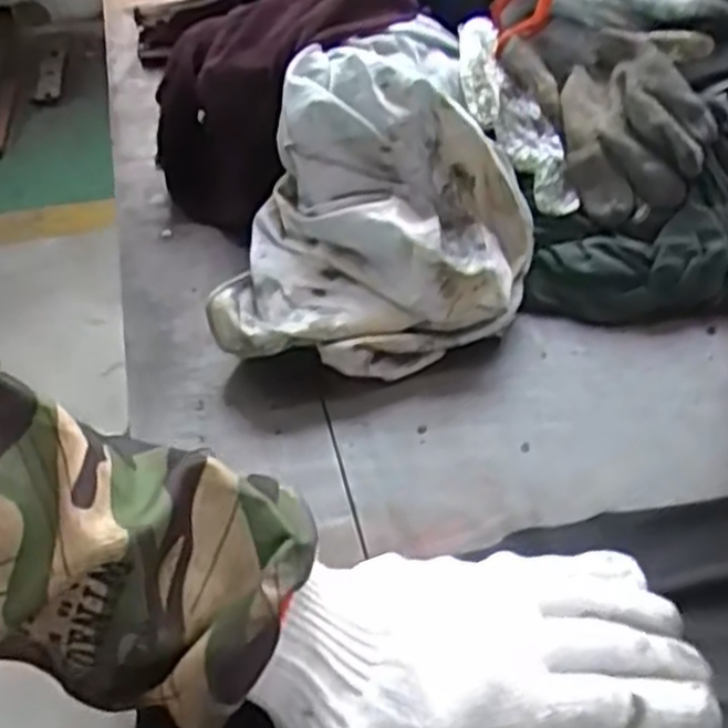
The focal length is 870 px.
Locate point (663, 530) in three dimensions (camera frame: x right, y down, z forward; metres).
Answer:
(0.143, 0.079, 0.416)

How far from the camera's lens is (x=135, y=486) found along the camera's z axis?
30.7cm

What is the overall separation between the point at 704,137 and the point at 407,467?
29.7cm

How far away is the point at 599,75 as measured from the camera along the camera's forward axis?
642 millimetres

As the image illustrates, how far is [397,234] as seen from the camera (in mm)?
489

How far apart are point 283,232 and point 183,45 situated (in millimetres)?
198

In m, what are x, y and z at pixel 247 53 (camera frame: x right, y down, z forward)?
(-0.079, -0.211, 0.585)

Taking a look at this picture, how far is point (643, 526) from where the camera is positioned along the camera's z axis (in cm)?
41.8

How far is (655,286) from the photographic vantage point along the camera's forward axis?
52.0cm

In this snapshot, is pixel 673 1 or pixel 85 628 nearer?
pixel 85 628

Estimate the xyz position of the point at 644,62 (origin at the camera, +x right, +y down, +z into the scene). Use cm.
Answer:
(18.6, -20.0, 57.4)

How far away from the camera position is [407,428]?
1.529ft

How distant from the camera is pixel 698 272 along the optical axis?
526 mm

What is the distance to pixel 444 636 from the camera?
333 mm

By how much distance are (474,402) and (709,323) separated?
162 mm

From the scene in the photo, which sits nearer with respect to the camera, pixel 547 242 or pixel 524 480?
pixel 524 480

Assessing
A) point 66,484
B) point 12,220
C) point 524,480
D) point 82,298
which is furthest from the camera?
point 12,220

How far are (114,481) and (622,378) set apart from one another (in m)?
0.31

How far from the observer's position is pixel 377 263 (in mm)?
498

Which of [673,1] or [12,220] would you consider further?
[12,220]

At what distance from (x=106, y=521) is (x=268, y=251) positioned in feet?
0.89

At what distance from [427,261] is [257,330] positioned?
0.334 feet

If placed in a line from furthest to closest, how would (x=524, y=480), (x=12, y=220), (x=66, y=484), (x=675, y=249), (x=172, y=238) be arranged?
1. (x=12, y=220)
2. (x=172, y=238)
3. (x=675, y=249)
4. (x=524, y=480)
5. (x=66, y=484)
